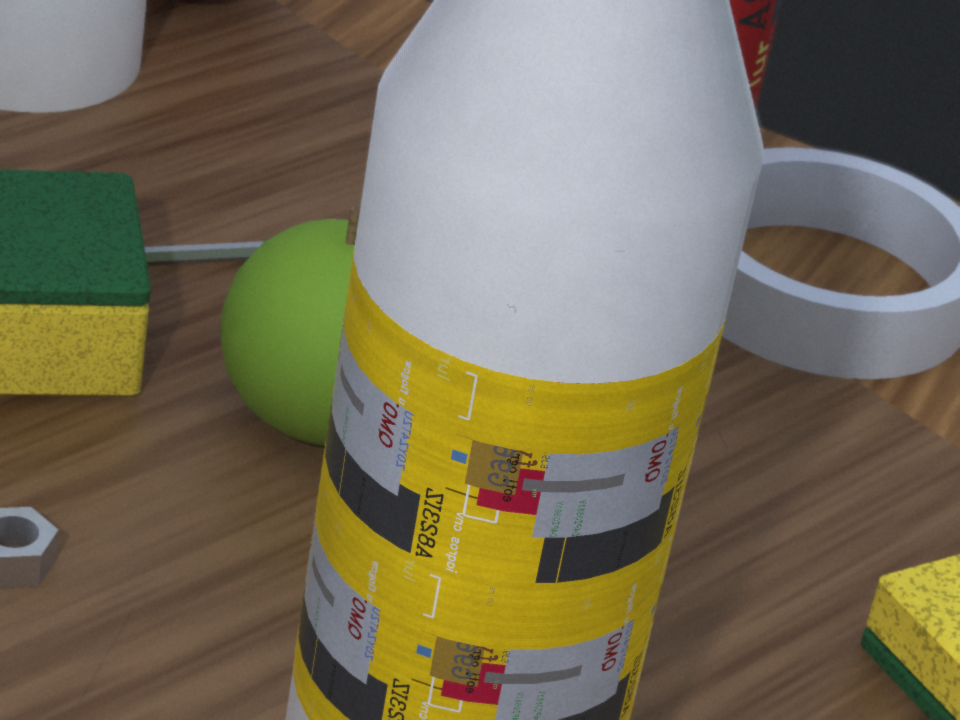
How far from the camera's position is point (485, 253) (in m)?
0.52

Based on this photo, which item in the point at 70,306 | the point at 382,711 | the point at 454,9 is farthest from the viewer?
the point at 70,306

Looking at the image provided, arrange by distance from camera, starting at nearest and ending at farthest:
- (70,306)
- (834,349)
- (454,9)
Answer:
(454,9) → (70,306) → (834,349)

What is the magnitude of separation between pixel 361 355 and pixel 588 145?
0.240 feet

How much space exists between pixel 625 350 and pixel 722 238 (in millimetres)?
28

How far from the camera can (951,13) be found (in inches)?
97.23

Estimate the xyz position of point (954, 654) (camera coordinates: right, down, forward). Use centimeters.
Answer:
(11.7, 7.2, 68.4)

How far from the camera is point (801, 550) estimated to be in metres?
0.75

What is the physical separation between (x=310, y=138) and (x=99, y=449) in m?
0.18

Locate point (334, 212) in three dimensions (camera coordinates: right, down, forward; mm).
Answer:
(-45, -45, 853)

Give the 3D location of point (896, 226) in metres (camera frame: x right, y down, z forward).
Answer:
(0.131, -0.042, 0.877)

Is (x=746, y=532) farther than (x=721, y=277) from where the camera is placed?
Yes

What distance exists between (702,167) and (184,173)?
0.37m

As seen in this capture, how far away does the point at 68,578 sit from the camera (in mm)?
693

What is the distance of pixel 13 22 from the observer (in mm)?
857

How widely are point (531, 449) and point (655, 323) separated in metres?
0.04

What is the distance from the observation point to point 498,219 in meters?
0.51

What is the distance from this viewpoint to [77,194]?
771 mm

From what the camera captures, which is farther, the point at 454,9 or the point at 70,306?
the point at 70,306

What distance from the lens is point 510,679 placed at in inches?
22.49

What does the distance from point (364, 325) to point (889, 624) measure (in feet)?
0.70

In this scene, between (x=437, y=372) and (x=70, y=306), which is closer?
(x=437, y=372)

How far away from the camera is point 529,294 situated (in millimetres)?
518
